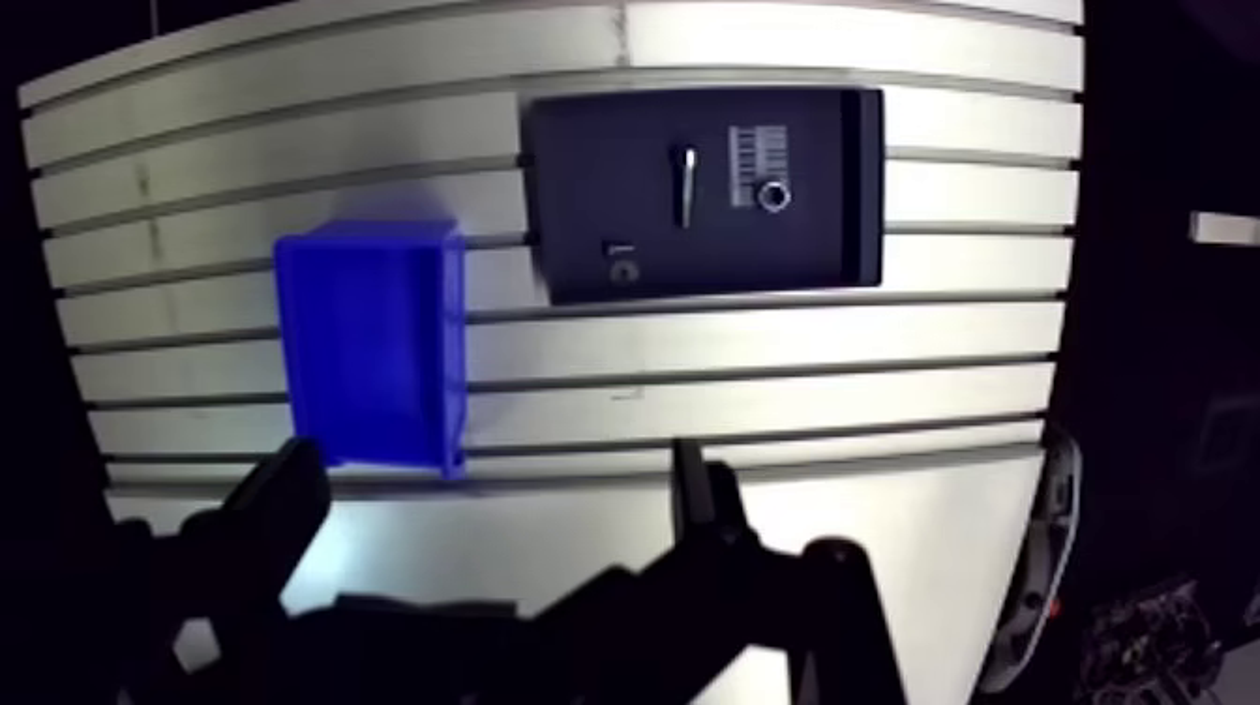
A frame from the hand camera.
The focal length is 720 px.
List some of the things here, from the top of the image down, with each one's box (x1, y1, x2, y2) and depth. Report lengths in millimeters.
black safe: [523, 88, 885, 304]; 431 mm
blue plastic bin: [274, 221, 467, 478]; 460 mm

